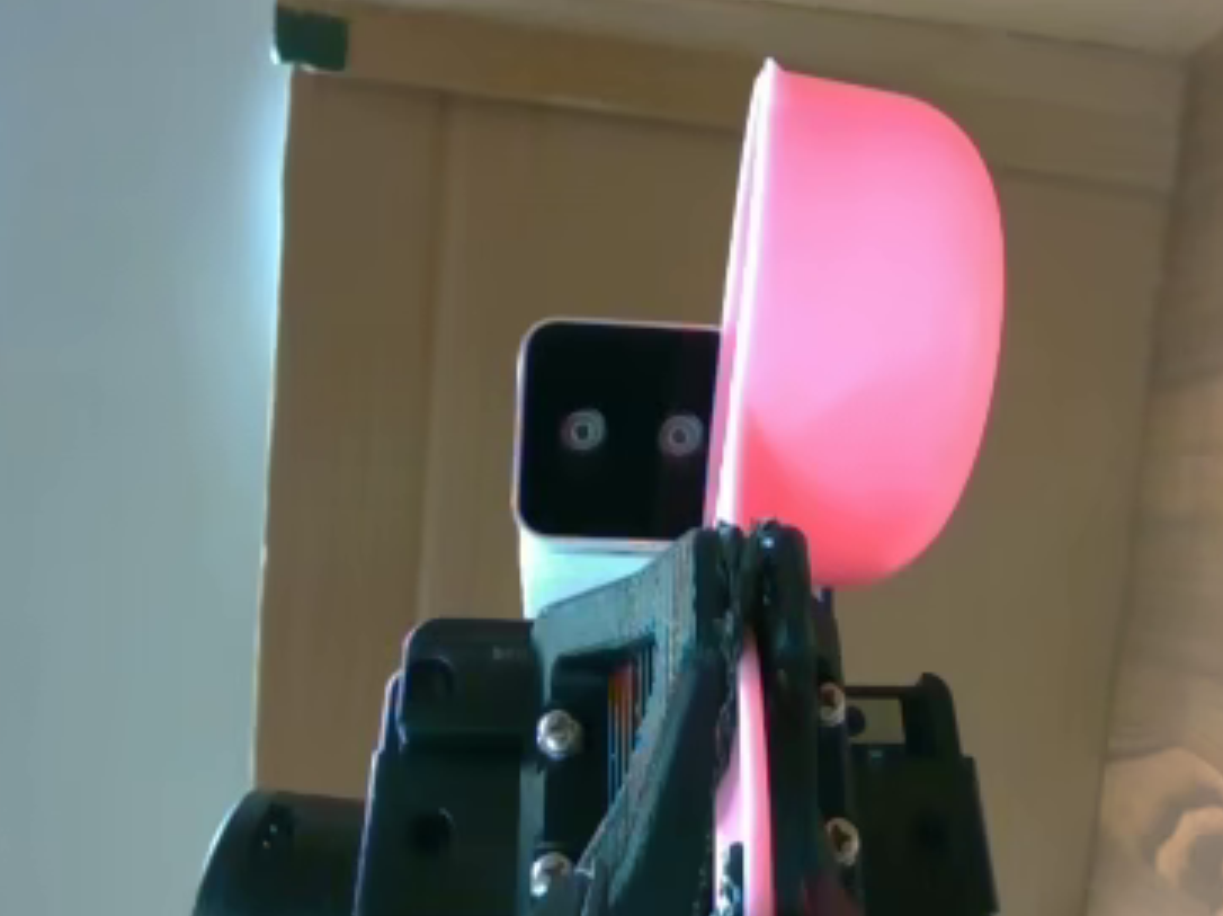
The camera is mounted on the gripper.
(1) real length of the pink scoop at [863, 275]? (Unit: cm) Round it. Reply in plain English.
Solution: The object referred to as the pink scoop at [863, 275] is roughly 6 centimetres long.
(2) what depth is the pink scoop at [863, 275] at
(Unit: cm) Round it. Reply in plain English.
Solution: The depth at the pink scoop at [863, 275] is 13 centimetres.
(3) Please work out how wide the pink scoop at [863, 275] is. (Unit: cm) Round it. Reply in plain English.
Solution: The real width of the pink scoop at [863, 275] is roughly 3 centimetres.
